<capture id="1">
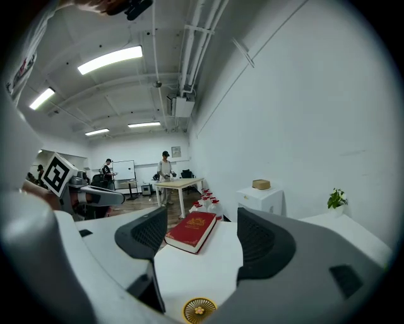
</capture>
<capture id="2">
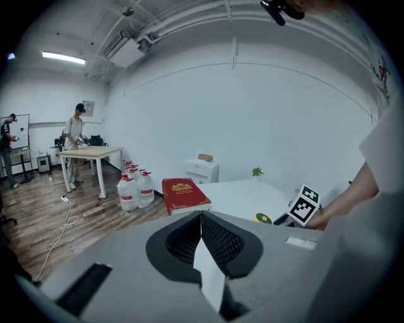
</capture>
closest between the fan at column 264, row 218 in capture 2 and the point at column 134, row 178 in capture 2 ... The fan at column 264, row 218 in capture 2
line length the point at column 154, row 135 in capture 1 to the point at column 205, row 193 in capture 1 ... 13 feet
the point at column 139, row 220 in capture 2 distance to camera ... 3 feet
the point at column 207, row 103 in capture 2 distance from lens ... 4 feet
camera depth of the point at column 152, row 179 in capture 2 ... 5 feet
